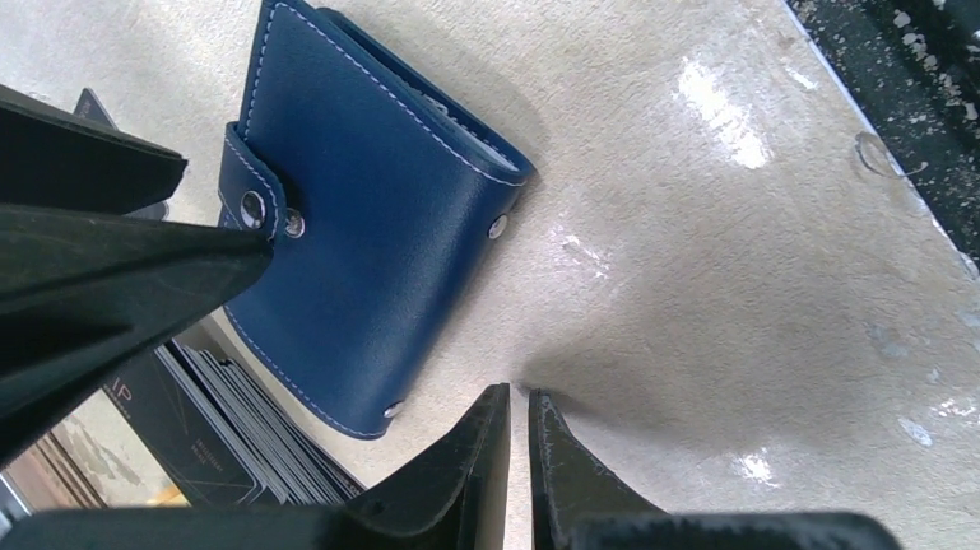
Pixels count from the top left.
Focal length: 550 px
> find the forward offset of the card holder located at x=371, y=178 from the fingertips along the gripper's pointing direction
roughly 32 mm
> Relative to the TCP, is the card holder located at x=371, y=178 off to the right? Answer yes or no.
no
